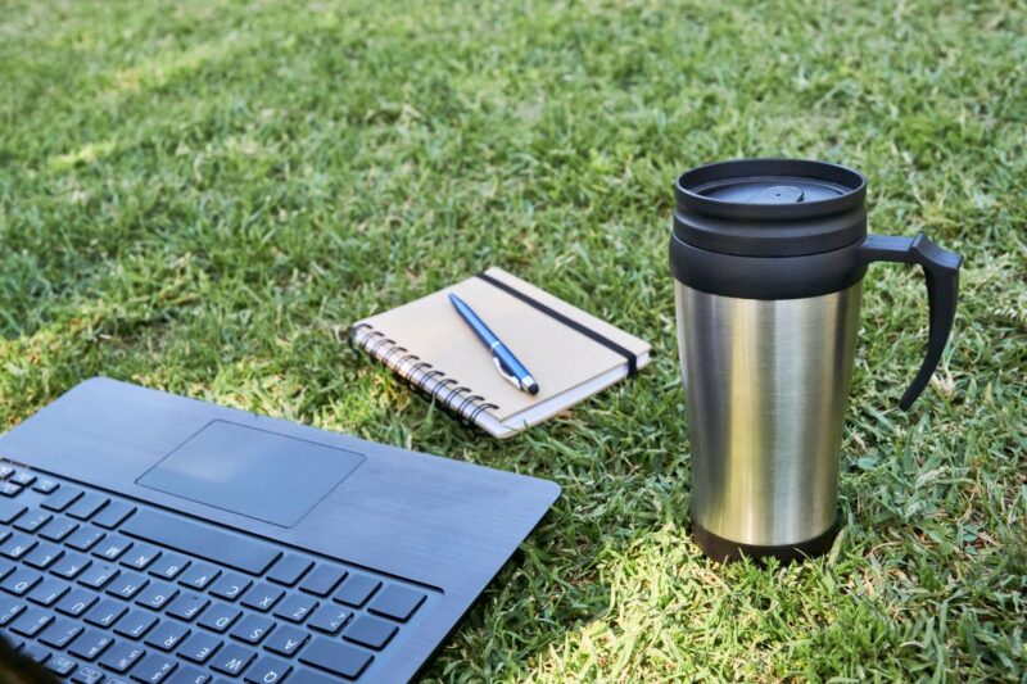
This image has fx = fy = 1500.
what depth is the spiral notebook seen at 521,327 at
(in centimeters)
I'd say 90.5 cm.
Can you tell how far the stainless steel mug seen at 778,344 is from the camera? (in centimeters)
65.0 cm or so.
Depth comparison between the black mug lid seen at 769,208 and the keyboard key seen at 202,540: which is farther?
It's the keyboard key.
